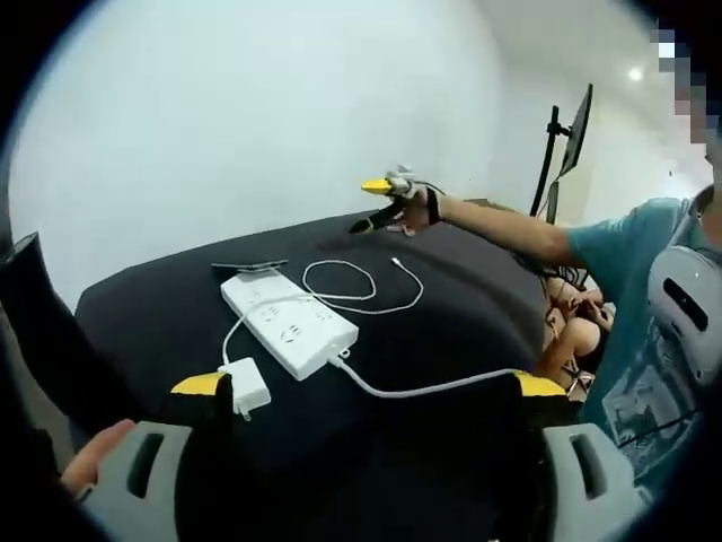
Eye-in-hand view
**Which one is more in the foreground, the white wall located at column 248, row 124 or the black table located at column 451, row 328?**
the black table

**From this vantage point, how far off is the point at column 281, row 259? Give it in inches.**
around 18.6 inches

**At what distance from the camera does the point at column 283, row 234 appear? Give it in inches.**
around 23.3 inches

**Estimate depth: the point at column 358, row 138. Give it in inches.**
around 27.1 inches

